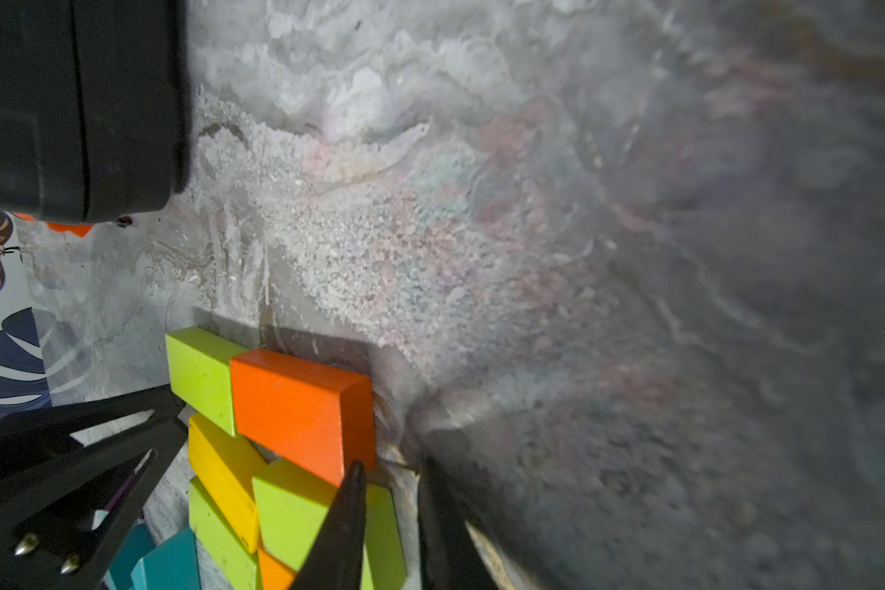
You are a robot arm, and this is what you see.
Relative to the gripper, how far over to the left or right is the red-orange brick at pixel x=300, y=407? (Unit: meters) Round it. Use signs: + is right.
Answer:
-0.03
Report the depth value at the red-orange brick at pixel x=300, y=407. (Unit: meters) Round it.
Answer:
0.10
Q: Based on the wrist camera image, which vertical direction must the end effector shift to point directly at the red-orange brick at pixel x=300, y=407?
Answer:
up
